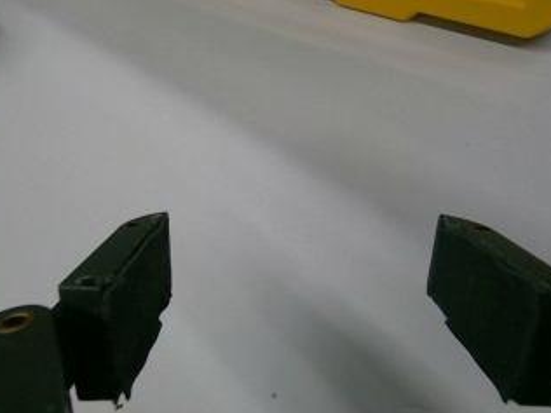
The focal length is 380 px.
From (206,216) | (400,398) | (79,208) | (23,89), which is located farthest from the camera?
(23,89)

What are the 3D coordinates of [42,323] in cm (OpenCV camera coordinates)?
(-3.8, 1.9, 6.0)

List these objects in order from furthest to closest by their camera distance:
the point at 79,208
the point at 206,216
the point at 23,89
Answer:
the point at 23,89, the point at 79,208, the point at 206,216

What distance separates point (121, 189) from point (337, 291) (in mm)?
127

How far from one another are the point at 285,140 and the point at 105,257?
0.13 metres

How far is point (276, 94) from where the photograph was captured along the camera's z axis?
0.21 m

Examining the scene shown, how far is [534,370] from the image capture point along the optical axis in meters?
0.07

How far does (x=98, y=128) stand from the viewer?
23.4 cm

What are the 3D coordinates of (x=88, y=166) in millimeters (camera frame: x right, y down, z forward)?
(-109, -23, 217)

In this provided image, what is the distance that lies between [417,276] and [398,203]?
3.2 centimetres

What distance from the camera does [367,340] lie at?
0.13 meters

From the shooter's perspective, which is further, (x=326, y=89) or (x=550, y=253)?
(x=326, y=89)

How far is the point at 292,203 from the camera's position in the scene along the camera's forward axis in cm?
17.0

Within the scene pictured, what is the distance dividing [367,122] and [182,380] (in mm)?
139

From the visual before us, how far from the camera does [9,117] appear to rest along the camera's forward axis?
0.876ft

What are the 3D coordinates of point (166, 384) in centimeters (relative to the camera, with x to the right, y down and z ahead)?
(-4.1, 6.7, 14.0)

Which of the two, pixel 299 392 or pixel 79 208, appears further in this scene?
pixel 79 208

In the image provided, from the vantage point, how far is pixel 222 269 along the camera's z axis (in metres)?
0.16

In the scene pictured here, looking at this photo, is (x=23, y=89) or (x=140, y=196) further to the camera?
(x=23, y=89)

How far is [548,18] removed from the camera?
17.7cm

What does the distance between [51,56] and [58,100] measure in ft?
0.21

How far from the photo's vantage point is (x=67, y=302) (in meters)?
0.06

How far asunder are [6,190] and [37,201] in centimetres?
3.1
